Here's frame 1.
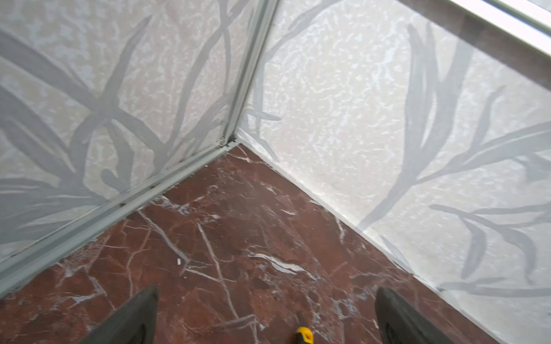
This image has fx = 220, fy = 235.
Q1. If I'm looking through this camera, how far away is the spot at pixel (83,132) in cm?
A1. 26.2 cm

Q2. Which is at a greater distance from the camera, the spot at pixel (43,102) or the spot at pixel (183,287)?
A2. The spot at pixel (183,287)

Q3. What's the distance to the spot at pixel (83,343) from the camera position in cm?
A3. 6.2 cm

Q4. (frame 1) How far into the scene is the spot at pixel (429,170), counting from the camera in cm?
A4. 43.0 cm

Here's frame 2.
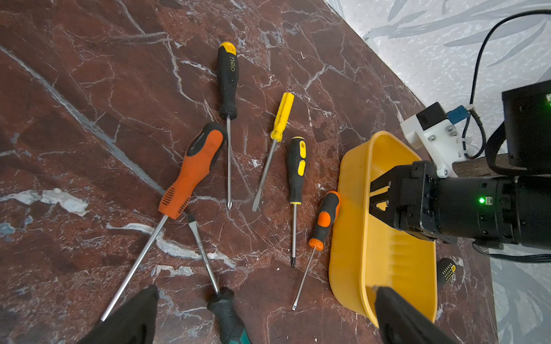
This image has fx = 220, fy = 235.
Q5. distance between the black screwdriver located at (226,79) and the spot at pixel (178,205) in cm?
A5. 14.5 cm

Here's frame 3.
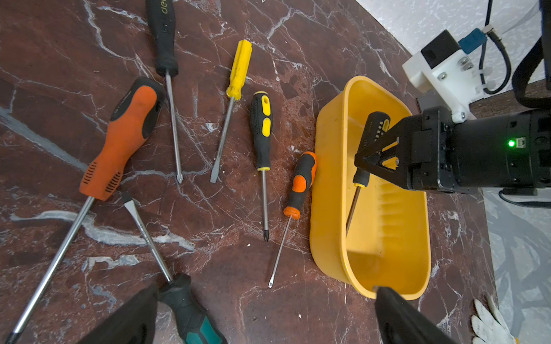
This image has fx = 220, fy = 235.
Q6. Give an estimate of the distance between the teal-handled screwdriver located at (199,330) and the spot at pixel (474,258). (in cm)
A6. 62.2 cm

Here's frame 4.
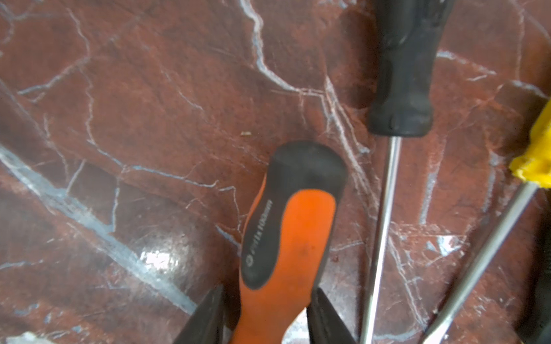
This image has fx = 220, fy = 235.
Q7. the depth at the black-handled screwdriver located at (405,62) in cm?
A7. 7.6 cm

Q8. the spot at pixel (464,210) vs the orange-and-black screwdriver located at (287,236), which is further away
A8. The spot at pixel (464,210)

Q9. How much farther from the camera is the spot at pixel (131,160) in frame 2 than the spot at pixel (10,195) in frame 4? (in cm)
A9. 12.5 cm

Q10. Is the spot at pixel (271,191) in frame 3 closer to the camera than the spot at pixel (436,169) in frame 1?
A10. Yes

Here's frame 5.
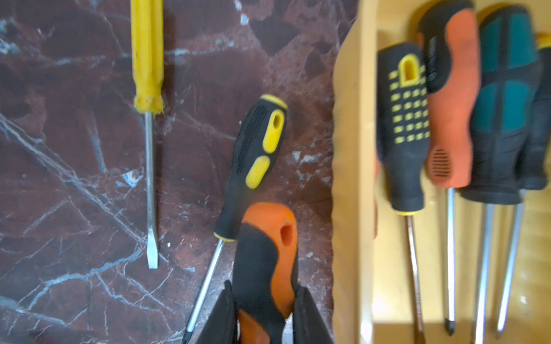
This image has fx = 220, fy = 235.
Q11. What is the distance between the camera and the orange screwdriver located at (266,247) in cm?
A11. 7.7 cm

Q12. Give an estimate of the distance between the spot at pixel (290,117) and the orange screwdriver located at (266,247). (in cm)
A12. 9.4 cm

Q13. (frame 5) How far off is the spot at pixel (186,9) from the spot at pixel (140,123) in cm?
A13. 7.5 cm

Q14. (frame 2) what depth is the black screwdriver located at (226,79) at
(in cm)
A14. 25.6 cm

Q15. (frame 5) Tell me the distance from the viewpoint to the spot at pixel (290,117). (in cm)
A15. 15.0 cm

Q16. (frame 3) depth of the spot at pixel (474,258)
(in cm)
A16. 52.4 cm

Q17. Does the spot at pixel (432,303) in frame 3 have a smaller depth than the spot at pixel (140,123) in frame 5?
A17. No

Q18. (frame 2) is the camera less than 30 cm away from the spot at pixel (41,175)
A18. Yes

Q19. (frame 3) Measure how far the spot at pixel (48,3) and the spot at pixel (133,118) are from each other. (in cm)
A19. 12.1 cm

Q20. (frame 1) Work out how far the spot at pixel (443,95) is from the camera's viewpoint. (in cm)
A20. 37.6 cm

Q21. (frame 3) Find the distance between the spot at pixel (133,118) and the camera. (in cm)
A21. 16.9 cm

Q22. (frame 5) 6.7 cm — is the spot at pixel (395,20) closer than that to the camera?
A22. No

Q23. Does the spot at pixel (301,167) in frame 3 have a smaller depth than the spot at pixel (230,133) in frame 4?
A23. No

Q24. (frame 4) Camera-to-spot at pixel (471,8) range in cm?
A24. 9.5 cm

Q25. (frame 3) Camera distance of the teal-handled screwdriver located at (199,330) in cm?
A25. 17.0 cm

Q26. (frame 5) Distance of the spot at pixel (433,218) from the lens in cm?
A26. 15.8 cm

